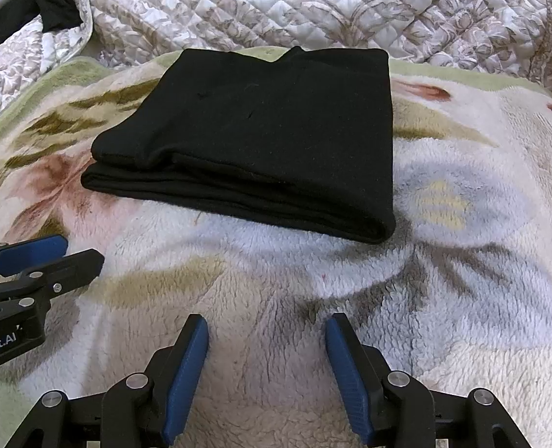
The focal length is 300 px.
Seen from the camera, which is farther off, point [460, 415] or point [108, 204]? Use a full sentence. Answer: As for point [460, 415] and point [108, 204], the farther away is point [108, 204].
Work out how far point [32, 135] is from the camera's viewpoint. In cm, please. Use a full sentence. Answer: The distance between the lens and point [32, 135] is 27 centimetres.
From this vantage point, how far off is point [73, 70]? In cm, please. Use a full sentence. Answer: In camera coordinates, point [73, 70] has a depth of 39 centimetres.
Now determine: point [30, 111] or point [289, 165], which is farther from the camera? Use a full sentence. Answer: Looking at point [30, 111] and point [289, 165], the one further back is point [30, 111].
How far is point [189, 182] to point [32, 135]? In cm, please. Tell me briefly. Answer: Straight-line distance, point [189, 182] to point [32, 135]: 29 centimetres.
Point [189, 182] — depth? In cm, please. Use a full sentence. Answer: The depth of point [189, 182] is 16 centimetres.
